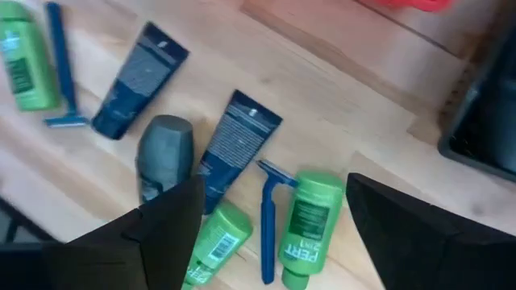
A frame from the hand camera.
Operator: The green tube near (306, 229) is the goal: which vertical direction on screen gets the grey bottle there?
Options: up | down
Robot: down
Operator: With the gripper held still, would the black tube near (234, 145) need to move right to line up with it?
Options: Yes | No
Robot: Yes
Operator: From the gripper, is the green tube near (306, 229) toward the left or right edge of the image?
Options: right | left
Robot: right
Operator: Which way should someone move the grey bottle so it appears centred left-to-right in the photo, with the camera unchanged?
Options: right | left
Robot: right
